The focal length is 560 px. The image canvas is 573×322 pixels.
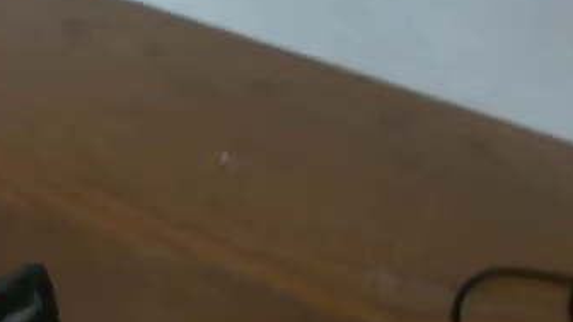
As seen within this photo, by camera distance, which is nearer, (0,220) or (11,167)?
(0,220)

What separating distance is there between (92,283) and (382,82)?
0.394m

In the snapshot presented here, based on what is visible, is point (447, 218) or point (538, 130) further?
point (538, 130)

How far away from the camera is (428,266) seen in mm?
379

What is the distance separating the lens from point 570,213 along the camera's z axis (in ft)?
1.534

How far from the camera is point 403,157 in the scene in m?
0.487

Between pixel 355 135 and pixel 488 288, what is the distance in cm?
18.5

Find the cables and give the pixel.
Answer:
[522, 271]

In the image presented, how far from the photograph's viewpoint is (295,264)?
1.168 feet

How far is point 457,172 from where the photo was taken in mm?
485

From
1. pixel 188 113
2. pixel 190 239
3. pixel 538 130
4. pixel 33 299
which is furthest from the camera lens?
pixel 538 130

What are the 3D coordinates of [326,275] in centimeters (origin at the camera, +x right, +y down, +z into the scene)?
(2.6, 7.1, 35.3)

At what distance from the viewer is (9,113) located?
421 mm

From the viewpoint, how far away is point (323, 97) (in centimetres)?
54.8

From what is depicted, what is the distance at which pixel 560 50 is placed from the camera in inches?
21.87

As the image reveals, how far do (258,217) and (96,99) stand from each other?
178mm

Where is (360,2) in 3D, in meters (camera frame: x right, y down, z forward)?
(0.081, -0.172, 0.585)

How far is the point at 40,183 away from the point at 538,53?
485mm
